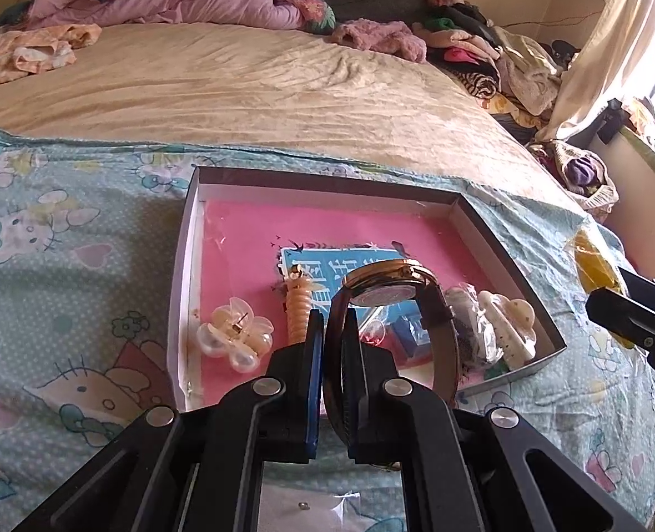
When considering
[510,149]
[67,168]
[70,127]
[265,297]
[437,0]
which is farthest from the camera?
[437,0]

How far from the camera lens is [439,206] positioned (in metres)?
0.39

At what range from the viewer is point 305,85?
0.65m

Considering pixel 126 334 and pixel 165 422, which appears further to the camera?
pixel 126 334

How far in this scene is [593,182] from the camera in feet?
4.07

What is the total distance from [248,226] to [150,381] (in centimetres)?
16.6

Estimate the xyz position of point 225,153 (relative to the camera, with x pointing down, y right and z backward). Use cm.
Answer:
(-13.3, -12.2, -38.1)

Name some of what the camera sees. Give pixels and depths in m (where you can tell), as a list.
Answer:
- wristwatch (389, 282): 0.121 m
- bed (247, 96): 0.531 m
- orange spiral hair tie (300, 310)
- pale blue cartoon-cat sheet (25, 246)
- small white earring card (300, 518): 0.148 m
- shallow open box (183, 274): 0.225 m

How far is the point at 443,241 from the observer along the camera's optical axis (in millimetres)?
369

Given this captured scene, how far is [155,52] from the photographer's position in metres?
0.66

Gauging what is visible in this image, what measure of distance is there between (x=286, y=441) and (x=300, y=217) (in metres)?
0.28

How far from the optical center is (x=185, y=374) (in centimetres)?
19.0

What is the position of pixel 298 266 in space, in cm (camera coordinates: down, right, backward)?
(0.0, -2.4, -28.4)

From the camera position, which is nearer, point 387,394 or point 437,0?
point 387,394

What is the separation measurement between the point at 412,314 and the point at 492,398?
0.10 m

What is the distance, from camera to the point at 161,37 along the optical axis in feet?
2.56

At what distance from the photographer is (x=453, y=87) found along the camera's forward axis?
106.1 cm

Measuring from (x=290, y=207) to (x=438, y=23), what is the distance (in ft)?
5.56
